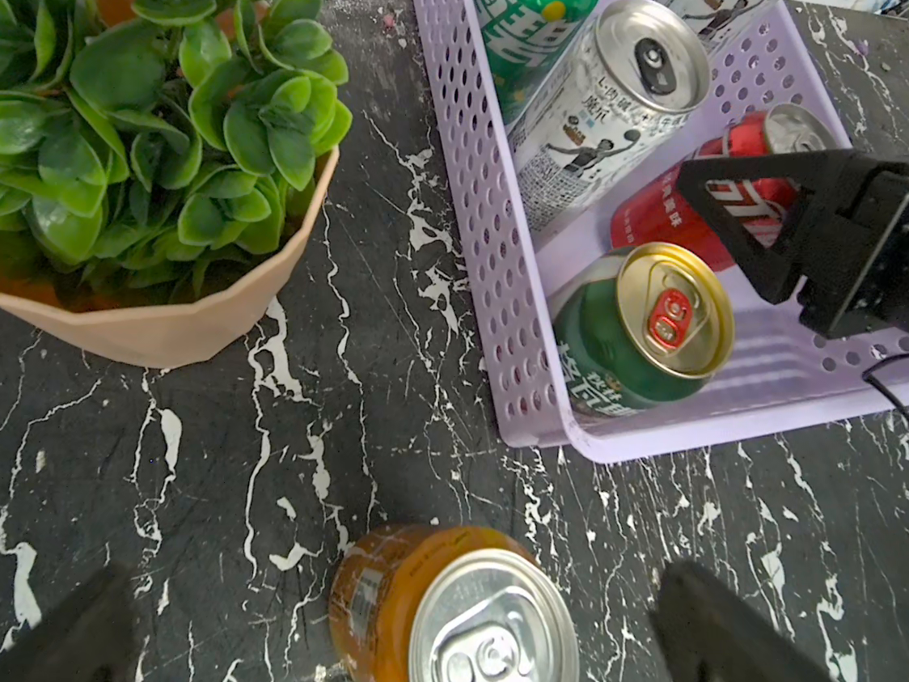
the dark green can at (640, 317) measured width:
7 centimetres
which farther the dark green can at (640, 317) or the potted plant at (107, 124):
the dark green can
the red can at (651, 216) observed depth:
33 centimetres
